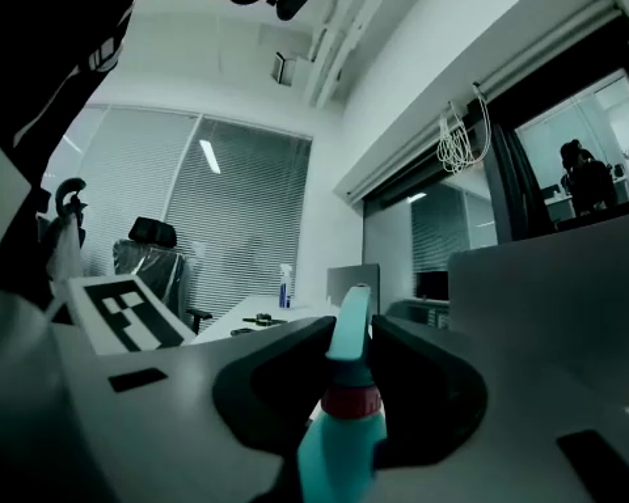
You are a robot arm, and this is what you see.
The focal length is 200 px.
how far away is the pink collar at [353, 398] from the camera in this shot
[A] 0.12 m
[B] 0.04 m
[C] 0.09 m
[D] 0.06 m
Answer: [C]
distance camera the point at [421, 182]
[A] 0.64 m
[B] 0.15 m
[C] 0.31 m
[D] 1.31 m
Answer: [D]
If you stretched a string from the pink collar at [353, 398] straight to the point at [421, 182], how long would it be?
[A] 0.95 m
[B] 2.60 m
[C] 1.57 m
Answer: [C]
